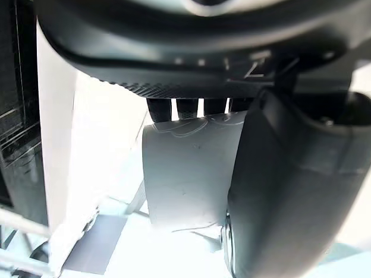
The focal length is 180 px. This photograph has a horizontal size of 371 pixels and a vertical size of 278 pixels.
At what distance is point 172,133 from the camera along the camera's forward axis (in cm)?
9.6

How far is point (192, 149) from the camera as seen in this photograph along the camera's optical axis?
0.292 ft

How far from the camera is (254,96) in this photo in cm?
7.6

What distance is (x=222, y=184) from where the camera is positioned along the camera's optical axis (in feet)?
0.274

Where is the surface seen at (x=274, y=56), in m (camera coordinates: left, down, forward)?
(-0.023, -0.021, 0.045)

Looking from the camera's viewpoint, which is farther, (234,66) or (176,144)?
(176,144)

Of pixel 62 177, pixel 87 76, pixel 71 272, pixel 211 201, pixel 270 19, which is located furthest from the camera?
pixel 71 272

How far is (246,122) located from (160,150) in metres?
0.047

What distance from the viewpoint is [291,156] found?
4.1cm

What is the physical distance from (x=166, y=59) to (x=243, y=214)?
0.188 ft

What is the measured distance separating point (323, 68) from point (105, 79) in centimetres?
6.5

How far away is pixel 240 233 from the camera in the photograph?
0.065 meters

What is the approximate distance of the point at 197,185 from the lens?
0.278ft

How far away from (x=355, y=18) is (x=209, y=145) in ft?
0.214

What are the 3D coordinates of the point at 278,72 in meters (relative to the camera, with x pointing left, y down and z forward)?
(-0.026, -0.018, 0.048)

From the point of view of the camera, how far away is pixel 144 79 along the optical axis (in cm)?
6.1
